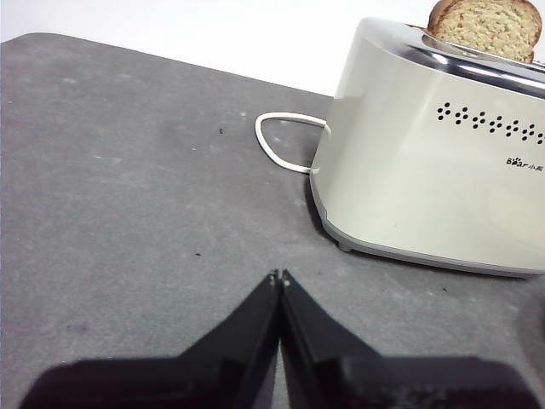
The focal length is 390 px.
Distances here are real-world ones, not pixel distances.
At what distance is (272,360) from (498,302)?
31.9 cm

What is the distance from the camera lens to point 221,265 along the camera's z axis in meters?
0.309

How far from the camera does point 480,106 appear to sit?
0.270 metres

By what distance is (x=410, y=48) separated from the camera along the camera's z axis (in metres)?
0.266

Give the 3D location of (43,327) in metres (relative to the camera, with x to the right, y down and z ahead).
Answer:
(-0.141, 0.074, 0.233)

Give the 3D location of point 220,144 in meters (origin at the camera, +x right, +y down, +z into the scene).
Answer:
(-0.073, -0.076, 0.487)

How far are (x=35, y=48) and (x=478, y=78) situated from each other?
2.131 ft

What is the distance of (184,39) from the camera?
0.729m

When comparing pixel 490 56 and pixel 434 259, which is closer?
pixel 490 56

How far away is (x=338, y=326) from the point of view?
0.092 metres

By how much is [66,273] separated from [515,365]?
336 millimetres

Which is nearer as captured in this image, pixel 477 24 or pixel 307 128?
pixel 477 24

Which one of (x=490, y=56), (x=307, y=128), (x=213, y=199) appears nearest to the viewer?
(x=490, y=56)

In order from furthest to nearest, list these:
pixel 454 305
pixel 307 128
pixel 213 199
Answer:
pixel 307 128 > pixel 213 199 > pixel 454 305

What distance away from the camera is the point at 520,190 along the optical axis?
0.310 meters

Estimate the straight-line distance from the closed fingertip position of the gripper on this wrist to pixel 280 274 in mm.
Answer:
186

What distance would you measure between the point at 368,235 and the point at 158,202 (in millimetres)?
192

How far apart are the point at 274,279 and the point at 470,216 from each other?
0.258 metres

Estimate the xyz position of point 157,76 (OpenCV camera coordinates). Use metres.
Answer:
(-0.199, -0.212, 0.640)

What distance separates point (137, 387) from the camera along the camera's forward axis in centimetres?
5.3

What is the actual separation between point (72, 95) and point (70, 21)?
11.56 inches

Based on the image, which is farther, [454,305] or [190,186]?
[190,186]

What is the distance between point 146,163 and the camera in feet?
1.342

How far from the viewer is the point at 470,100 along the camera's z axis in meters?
0.268

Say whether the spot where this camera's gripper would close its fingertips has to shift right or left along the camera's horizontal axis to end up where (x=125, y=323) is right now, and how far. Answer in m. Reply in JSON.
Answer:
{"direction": "left", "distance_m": 0.098}

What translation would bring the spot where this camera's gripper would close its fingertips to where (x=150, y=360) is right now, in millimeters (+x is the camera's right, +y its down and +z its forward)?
(-19, -4, -75)

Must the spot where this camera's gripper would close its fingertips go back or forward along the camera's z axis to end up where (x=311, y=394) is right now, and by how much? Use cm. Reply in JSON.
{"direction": "back", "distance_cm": 5.6}
